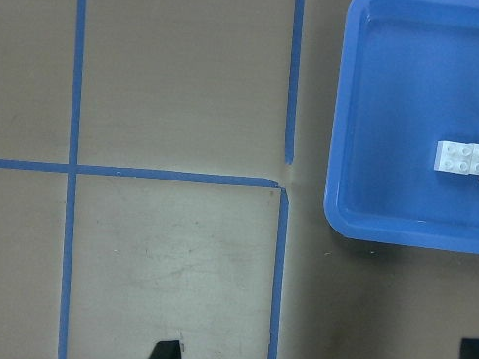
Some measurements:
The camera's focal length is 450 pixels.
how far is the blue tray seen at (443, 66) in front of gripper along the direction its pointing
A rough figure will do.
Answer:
36 cm.
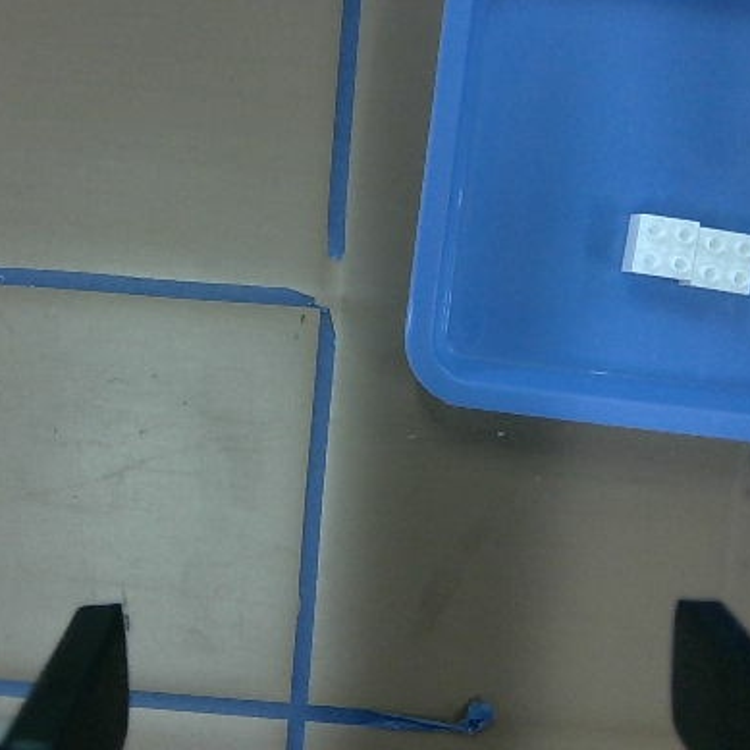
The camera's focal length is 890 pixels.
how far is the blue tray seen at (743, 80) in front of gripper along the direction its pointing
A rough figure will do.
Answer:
35 cm.
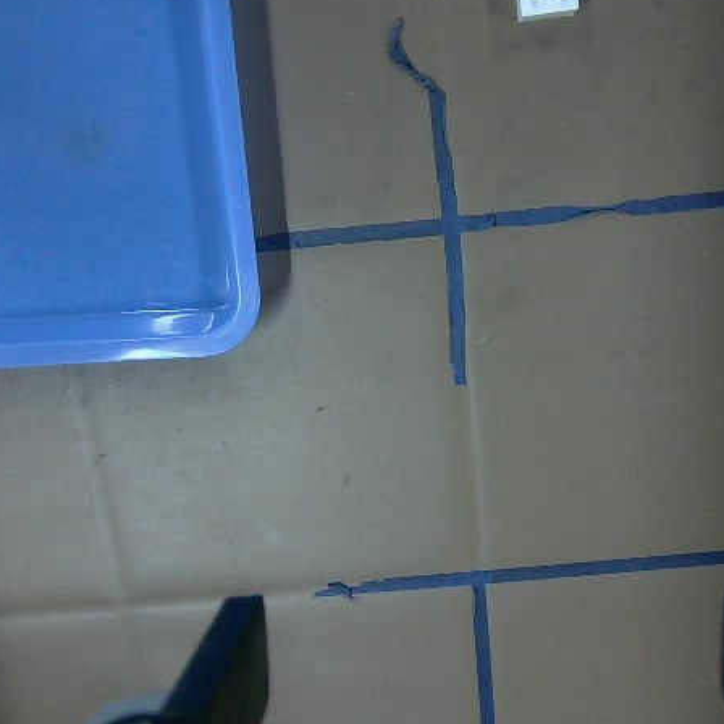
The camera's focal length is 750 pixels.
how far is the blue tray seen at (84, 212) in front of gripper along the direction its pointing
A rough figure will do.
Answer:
31 cm.
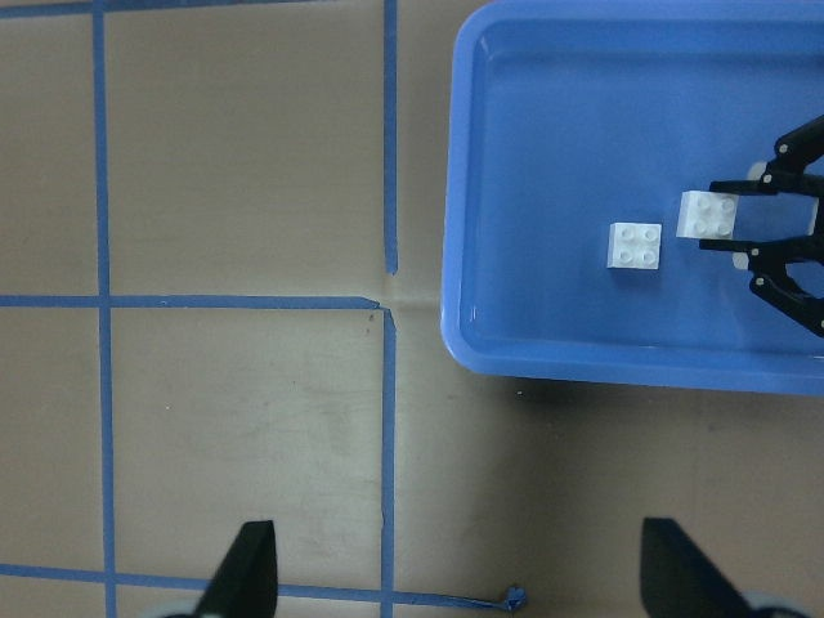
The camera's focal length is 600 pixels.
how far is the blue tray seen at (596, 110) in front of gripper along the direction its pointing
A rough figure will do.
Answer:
31 cm.
